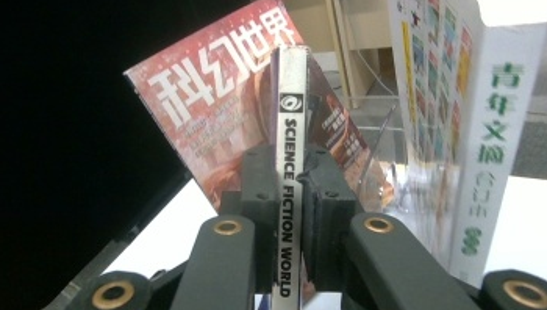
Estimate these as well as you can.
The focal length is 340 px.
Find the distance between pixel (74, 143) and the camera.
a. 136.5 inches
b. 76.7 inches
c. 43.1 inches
c
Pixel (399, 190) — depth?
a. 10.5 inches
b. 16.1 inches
b
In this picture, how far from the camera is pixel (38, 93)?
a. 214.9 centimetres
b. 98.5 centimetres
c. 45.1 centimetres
b
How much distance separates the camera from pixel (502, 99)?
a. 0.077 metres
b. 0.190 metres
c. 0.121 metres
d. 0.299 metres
c
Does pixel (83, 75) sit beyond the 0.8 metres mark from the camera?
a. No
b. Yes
b
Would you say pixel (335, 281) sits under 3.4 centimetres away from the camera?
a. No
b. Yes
a
